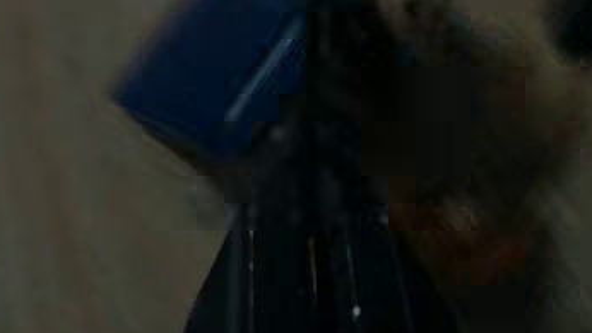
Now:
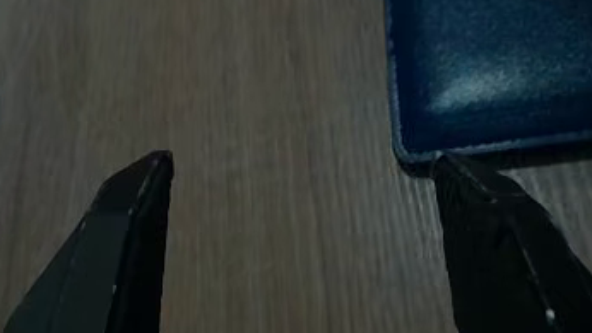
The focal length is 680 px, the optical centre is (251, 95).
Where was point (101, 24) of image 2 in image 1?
out of view
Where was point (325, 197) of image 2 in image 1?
[88, 294]
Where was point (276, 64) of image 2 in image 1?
[31, 183]
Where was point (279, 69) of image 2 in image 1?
[34, 187]
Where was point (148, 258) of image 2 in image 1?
on the gripper
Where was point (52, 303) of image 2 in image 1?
on the gripper
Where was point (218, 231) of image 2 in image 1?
out of view
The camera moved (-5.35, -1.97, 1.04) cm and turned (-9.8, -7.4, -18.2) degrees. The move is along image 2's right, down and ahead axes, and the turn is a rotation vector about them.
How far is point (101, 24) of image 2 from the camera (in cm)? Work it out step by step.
Same point in image 1: out of view, so can't triangulate
Depth by eye ≈ 28.4 cm
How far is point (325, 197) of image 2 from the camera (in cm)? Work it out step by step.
Same point in image 1: (88, 294)
Lens distortion: small
With the camera's turn undone = (88, 294) rotated by (9.8, 7.4, 18.2) degrees = (148, 127)
Shift in x = 148 - 325 = -177 px
Pixels from centre = 148 - 251 = -103 px
Depth = (focal length · move right - pixels from centre · move ahead) / shift = (680 · (-5.35) - (-103) · 1.04) / (-177) = (-3638 - (-107.12)) / (-177) = -3530.88 / (-177) = 19.9 cm
